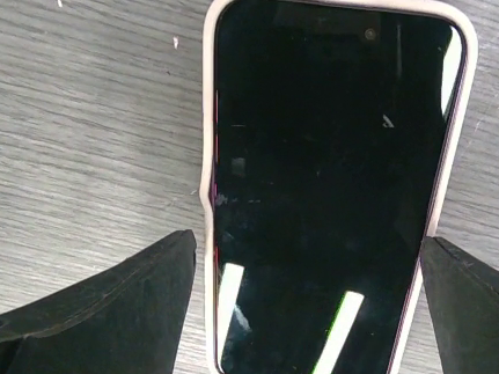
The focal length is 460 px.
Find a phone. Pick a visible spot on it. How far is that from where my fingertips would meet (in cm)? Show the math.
Where the fingertips would meet: at (305, 246), depth ≈ 14.9 cm
Phone: at (330, 181), depth ≈ 14.7 cm
Forward = object depth - fingertip depth = 14.7 - 14.9 = -0.2 cm
Right of the fingertips ≈ 0.8 cm
Down from the fingertips ≈ -2.1 cm
Straight-line distance = √(forward² + right² + down²) = √((-0.2)² + 0.8² + (-2.1)²) = 2.3 cm
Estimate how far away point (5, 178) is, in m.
0.156
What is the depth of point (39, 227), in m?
0.164
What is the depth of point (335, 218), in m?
0.152
